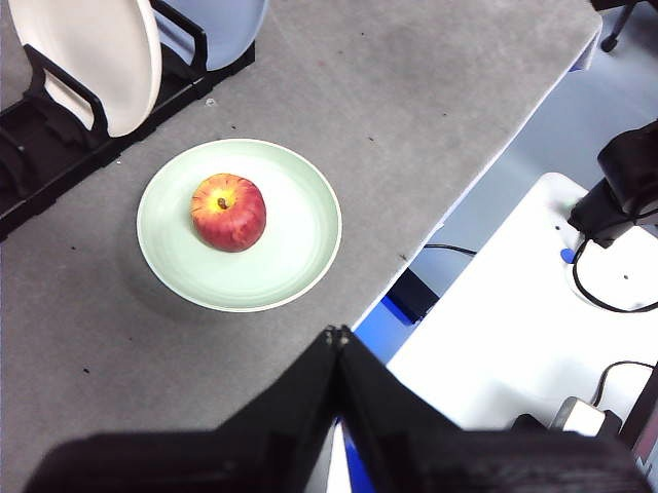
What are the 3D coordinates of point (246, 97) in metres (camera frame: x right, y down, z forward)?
(-0.111, -0.185, 0.574)

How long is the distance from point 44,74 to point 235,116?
7.86 inches

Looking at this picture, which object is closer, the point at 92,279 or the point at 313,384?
the point at 313,384

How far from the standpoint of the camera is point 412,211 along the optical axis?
0.532 metres

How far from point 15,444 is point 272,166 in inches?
13.48

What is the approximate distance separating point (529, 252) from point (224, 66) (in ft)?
1.343

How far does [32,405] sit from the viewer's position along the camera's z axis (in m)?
0.391

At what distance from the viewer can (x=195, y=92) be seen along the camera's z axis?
1.815 feet

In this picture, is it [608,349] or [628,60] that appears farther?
[628,60]

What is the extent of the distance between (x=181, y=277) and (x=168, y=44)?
301 millimetres

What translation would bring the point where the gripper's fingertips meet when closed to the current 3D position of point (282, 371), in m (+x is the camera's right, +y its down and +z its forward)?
(-0.050, 0.088, 0.300)

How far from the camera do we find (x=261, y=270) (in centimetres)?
46.7

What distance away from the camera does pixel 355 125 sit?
22.75 inches

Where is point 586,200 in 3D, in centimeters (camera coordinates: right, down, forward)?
(28.0, -5.2, 52.7)

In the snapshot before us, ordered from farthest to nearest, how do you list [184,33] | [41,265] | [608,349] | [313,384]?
[184,33]
[608,349]
[41,265]
[313,384]

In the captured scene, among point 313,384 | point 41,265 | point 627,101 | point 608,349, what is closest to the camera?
point 313,384

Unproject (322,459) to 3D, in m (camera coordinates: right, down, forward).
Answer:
(-0.003, 0.047, 0.104)

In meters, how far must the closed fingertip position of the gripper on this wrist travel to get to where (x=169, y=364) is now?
0.335

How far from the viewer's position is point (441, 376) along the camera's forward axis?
1.491ft

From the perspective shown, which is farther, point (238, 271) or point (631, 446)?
point (238, 271)

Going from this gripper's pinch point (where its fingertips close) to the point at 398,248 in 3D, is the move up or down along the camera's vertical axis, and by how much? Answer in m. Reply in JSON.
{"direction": "up", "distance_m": 0.026}

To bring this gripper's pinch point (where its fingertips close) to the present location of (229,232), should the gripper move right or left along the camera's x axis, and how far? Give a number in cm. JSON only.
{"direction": "left", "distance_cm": 9.8}

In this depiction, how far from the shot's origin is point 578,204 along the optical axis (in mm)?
546

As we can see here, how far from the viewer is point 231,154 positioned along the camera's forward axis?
0.512m

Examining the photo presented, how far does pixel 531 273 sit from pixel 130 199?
43.7 cm

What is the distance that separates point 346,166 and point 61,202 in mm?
304

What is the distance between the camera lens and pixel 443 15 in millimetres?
699
